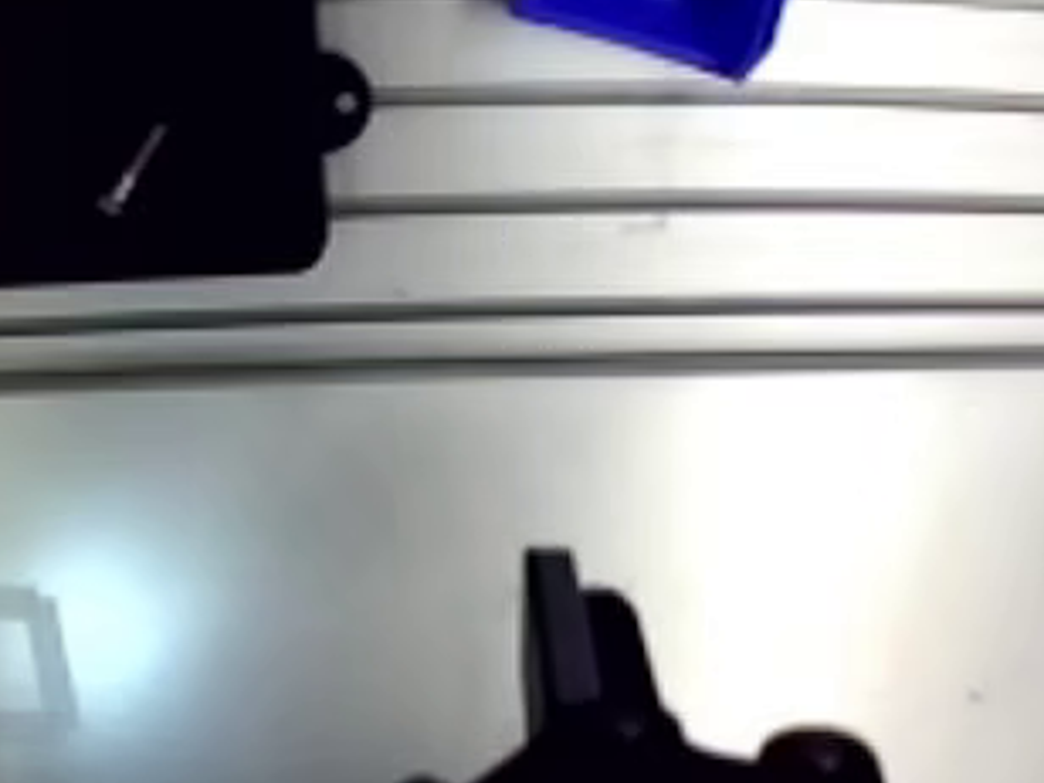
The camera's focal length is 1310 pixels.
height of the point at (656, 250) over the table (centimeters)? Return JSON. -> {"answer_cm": 0.0}
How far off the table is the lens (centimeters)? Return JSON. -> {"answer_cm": 58.6}
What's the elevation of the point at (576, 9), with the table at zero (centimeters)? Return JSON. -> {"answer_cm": 3.0}
